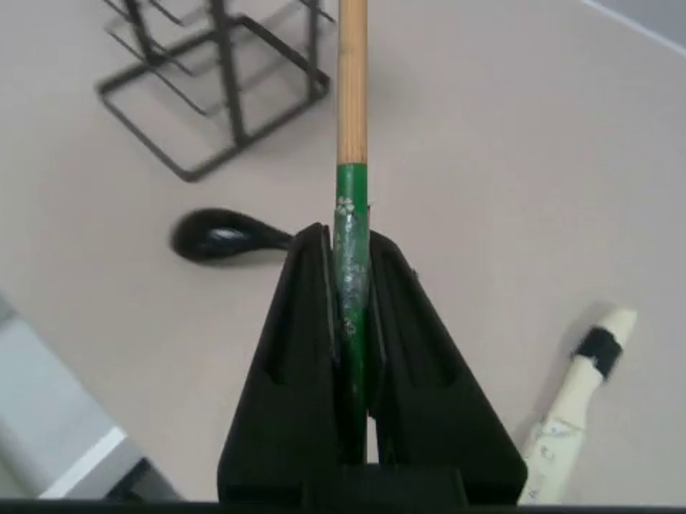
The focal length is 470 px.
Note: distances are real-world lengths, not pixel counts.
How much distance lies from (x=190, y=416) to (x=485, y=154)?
34.8cm

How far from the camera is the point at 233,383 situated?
0.955 ft

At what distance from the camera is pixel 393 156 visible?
0.428 metres

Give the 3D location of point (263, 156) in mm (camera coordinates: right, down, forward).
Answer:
(-68, -86, 391)

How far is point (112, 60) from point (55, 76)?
2.06 inches

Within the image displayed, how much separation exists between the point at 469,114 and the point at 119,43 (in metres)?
0.353

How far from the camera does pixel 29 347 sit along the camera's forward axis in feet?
2.172

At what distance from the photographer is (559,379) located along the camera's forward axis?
345 millimetres

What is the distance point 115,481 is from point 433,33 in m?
0.622

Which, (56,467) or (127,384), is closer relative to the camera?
(127,384)

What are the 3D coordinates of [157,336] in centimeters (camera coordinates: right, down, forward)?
(-12.1, 5.2, 29.6)

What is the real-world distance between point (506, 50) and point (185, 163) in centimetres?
38.9

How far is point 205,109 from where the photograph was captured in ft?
1.330

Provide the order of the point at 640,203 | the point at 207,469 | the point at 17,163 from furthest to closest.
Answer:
1. the point at 640,203
2. the point at 17,163
3. the point at 207,469

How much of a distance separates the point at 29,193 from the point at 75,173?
0.036 m

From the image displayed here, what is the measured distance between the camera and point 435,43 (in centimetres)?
52.7

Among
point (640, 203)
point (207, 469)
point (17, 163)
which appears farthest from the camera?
point (640, 203)

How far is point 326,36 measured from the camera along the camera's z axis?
484 millimetres

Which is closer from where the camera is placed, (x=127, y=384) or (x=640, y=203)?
(x=127, y=384)

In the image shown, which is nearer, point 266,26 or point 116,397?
point 116,397

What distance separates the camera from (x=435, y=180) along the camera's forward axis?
1.384 ft

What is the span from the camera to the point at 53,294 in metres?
0.293

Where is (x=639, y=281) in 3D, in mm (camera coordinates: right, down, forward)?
(251, 21, 411)
